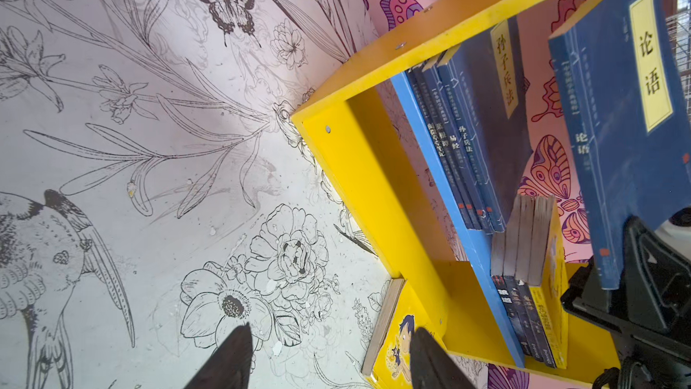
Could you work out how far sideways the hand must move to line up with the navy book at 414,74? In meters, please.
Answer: right 0.076 metres
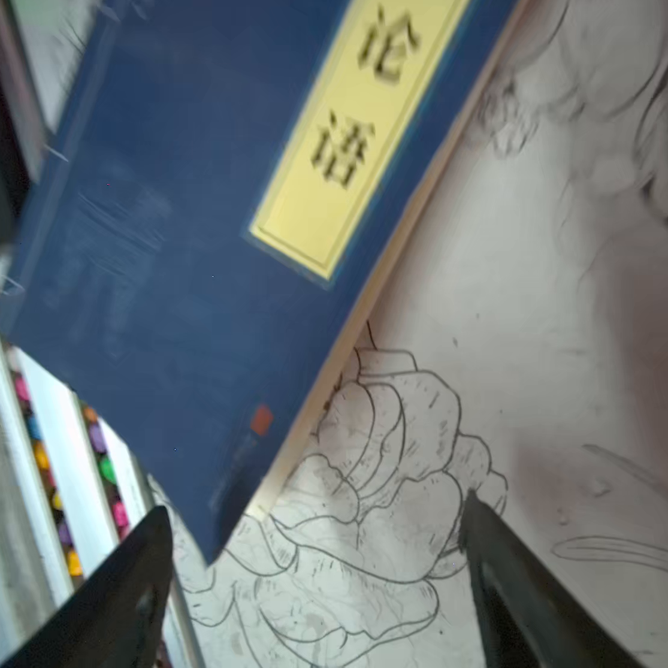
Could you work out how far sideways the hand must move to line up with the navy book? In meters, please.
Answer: left 0.008 metres
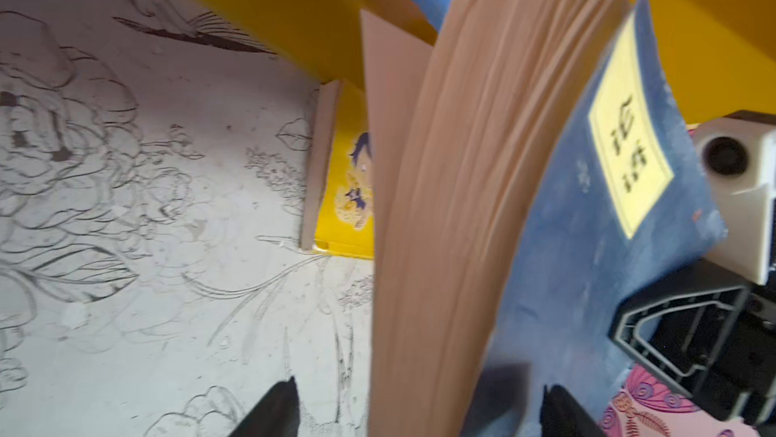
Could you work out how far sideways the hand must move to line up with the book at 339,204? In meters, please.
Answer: left 0.067 metres
